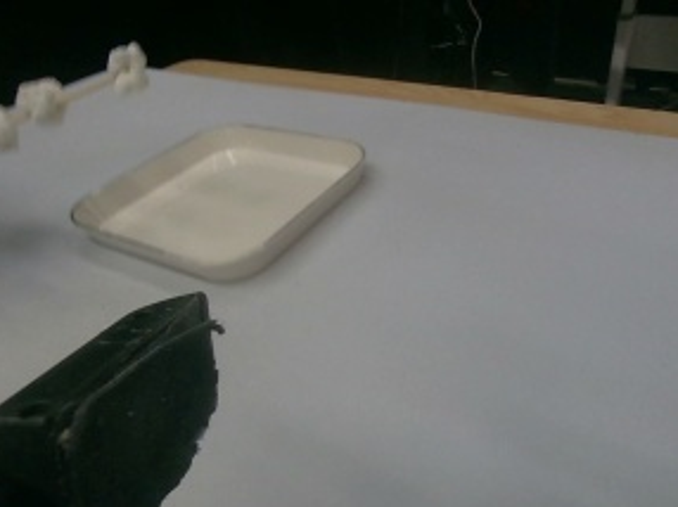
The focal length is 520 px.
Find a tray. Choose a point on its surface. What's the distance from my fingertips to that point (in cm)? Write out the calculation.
Where the fingertips would meet: pixel (452, 314), depth: about 11.2 cm
Tray: pixel (314, 214), depth: about 30.8 cm
Ahead = object depth - fingertip depth = 30.8 - 11.2 = 19.6 cm
Right of the fingertips: about -6.7 cm
Down from the fingertips: about -4.8 cm
Distance = sqrt(ahead^2 + right^2 + down^2) = sqrt(19.6^2 + (-6.7)^2 + (-4.8)^2) = 21.3 cm
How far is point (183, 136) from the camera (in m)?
0.446
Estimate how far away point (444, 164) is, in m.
0.368
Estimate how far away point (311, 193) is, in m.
0.346
